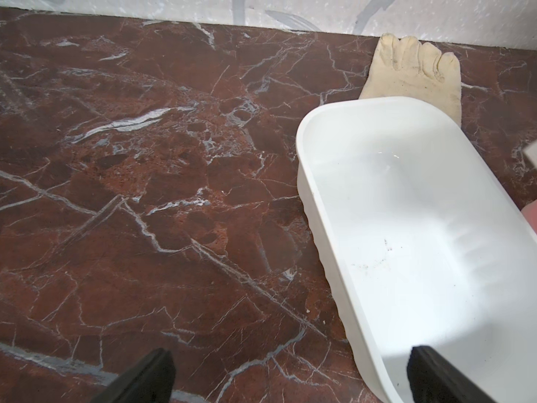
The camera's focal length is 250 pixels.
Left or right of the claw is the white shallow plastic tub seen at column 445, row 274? Right.
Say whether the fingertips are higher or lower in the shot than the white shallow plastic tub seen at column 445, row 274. Lower.
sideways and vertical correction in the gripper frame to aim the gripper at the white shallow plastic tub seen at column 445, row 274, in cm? 14.7 cm to the right, 6.3 cm down.
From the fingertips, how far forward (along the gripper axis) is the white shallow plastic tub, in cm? Around 12.5 cm.
